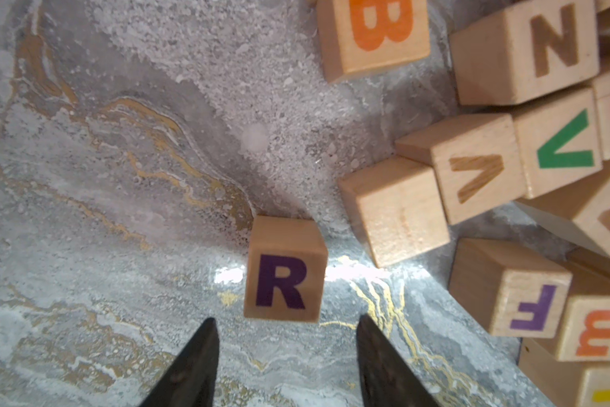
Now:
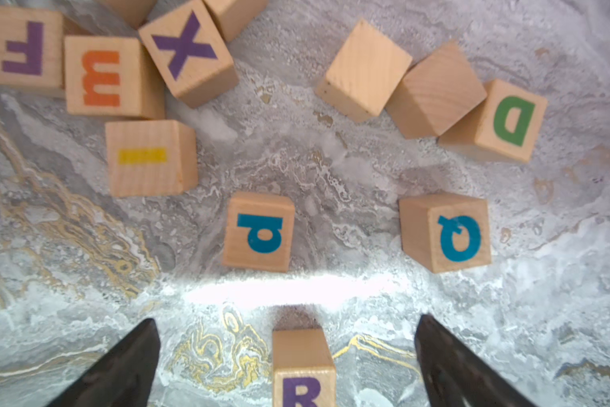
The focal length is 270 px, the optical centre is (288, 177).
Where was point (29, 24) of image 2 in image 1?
[544, 287]
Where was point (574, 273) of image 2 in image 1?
out of view
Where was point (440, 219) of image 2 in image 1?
out of view
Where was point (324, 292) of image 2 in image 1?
out of view
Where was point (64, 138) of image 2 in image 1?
[459, 327]
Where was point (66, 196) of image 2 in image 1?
[450, 374]
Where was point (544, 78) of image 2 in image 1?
out of view
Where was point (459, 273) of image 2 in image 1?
out of view
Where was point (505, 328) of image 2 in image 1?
out of view
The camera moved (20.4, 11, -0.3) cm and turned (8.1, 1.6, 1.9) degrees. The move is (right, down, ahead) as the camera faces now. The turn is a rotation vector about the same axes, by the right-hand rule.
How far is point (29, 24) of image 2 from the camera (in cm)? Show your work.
Match in image 1: (544, 287)
Lens distortion: small, but non-square pixels can throw off triangulation
Estimated depth ≈ 10.7 cm
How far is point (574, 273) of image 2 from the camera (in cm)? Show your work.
Match in image 1: out of view, so can't triangulate
Estimated depth ≈ 16.5 cm
